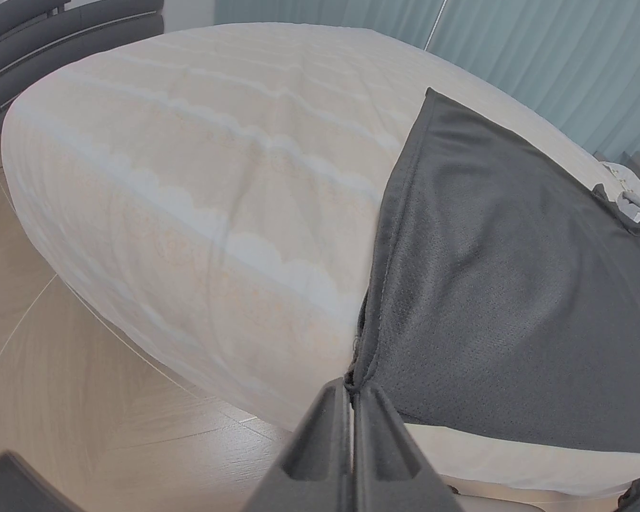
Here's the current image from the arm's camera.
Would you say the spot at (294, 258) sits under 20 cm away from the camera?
yes
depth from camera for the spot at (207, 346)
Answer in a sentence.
Looking through the camera, the spot at (207, 346) is about 12.8 cm away.
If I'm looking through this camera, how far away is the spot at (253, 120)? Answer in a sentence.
The camera sees the spot at (253, 120) at a depth of 17.3 cm.
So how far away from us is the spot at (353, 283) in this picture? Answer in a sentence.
The spot at (353, 283) has a depth from the camera of 11.2 cm.
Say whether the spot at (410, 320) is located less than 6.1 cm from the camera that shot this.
no
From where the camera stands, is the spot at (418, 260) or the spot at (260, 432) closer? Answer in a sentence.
Of the spot at (418, 260) and the spot at (260, 432), nearest the camera position is the spot at (418, 260).
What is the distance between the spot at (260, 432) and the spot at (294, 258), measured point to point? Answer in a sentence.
The distance of the spot at (260, 432) from the spot at (294, 258) is about 46.8 cm.
